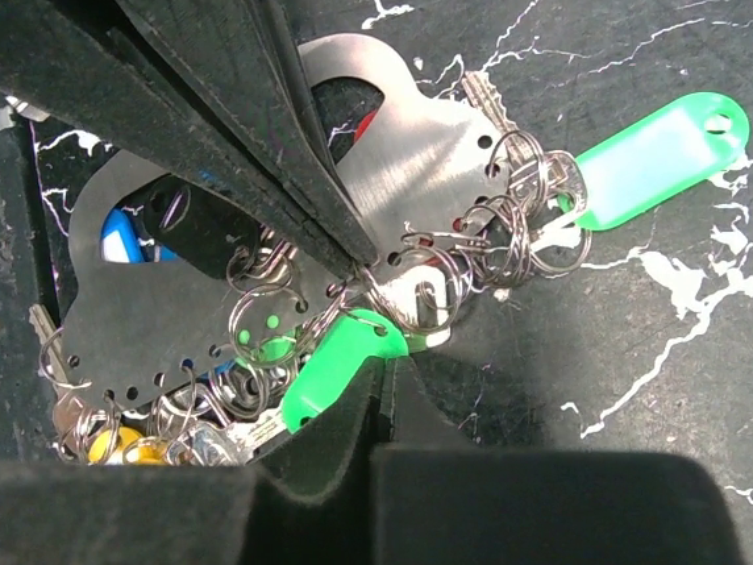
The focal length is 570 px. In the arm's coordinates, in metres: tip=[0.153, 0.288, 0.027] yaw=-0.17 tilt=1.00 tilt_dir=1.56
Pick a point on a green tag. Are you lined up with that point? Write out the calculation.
Green tag: pixel (362, 337)
Where the gripper would land if lowered vertically: (400, 367)
Gap right in the image ≈ -0.006 m
Gap up in the image ≈ 0.008 m
Image right, in the arm's axes = (cos(yaw), sin(yaw)) = (cos(-0.17), sin(-0.17)) = (0.986, -0.169)
Image up, in the arm's axes = (-sin(yaw), cos(yaw)) = (0.169, 0.986)
Move = gap right · image right + gap up · image up = -0.006 · (0.986, -0.169) + 0.008 · (0.169, 0.986) = (-0.005, 0.009) m
Target = tip + move = (0.153, 0.288) + (-0.005, 0.009) = (0.148, 0.297) m
Distance to move = √((-0.005)² + 0.009²) = 0.010 m
Lined up (within 0.02 m)? 0.010 < 0.02, so yes
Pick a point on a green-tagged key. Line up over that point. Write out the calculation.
Green-tagged key: pixel (687, 140)
Where the gripper would land if lowered vertically: (400, 367)
Gap right in the image ≈ 0.078 m
Gap up in the image ≈ 0.058 m
Image right, in the arm's axes = (cos(yaw), sin(yaw)) = (cos(-0.17), sin(-0.17)) = (0.986, -0.169)
Image up, in the arm's axes = (-sin(yaw), cos(yaw)) = (0.169, 0.986)
Move = gap right · image right + gap up · image up = 0.078 · (0.986, -0.169) + 0.058 · (0.169, 0.986) = (0.087, 0.044) m
Target = tip + move = (0.153, 0.288) + (0.087, 0.044) = (0.240, 0.332) m
Distance to move = √(0.087² + 0.044²) = 0.097 m
Lined up already (within 0.02 m)? 0.097 ≥ 0.02, so no
